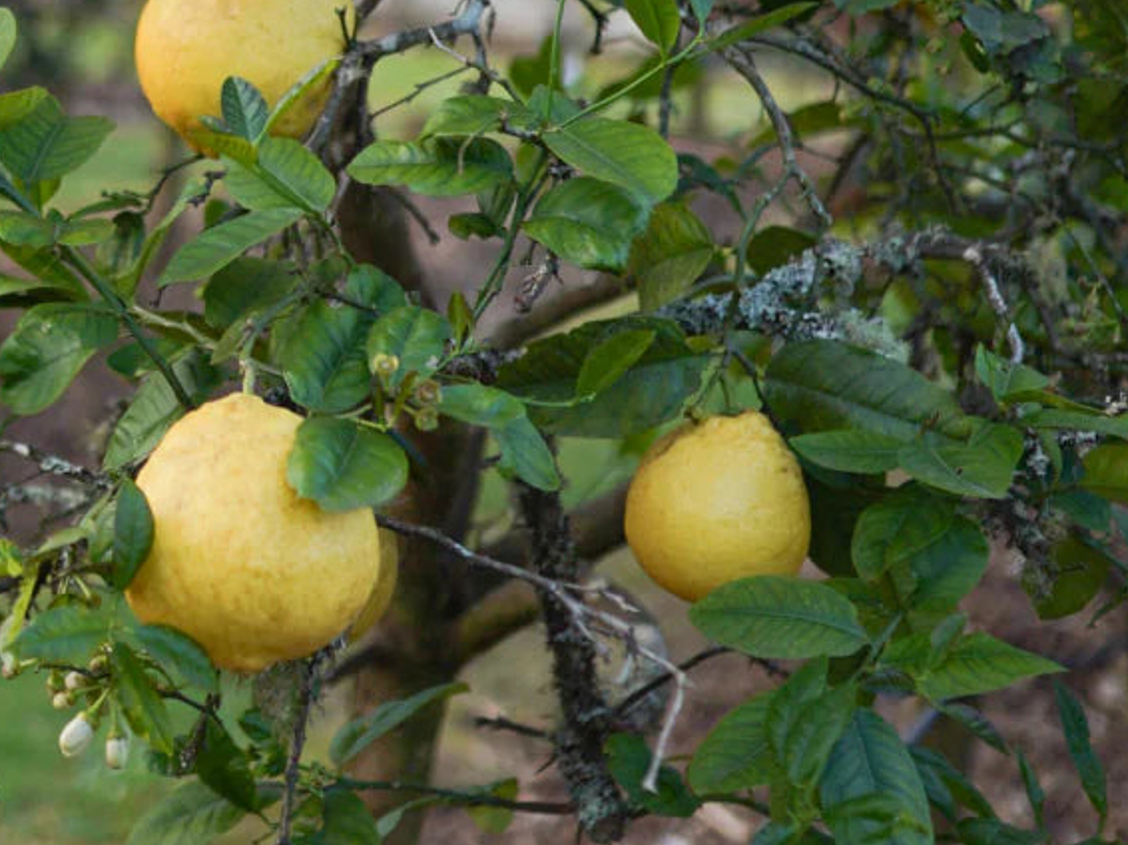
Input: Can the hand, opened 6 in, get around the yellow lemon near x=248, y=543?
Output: Yep.
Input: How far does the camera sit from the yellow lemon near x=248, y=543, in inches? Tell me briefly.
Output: Depth: 31.8 in.
